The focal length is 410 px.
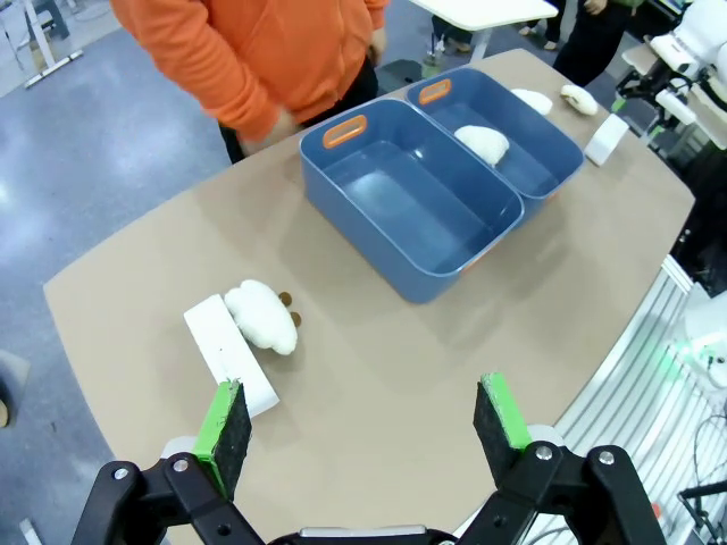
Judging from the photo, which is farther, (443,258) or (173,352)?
(443,258)

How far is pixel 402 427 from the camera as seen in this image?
461 millimetres

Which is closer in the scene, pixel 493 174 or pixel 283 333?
pixel 283 333

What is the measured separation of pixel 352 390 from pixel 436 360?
0.369 feet

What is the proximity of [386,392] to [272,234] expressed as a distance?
265 mm

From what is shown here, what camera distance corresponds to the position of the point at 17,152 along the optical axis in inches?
65.36

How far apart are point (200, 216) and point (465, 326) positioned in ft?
1.324

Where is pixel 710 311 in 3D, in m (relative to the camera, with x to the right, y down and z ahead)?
(0.753, 0.072, 0.665)

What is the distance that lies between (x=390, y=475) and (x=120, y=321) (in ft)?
1.277

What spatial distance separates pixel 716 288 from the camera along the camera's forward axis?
4.989 ft

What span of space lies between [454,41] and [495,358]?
7.573ft

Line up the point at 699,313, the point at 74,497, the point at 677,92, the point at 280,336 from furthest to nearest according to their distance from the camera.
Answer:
the point at 74,497 → the point at 699,313 → the point at 677,92 → the point at 280,336

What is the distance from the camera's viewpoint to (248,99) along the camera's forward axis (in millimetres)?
582

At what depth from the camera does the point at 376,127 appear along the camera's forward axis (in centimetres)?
63.0

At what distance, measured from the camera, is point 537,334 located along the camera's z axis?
53.7cm

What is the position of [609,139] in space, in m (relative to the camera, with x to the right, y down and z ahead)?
(0.485, -0.275, 0.679)

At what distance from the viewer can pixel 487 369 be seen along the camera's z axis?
0.506 m

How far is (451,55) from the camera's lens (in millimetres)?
2193

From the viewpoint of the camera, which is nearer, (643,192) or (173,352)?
(173,352)

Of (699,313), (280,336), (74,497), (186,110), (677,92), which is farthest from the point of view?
(186,110)

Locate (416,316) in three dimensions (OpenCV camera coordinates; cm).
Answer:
(6.9, 4.9, 53.1)

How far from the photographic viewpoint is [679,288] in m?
0.800

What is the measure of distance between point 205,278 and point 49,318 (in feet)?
4.148
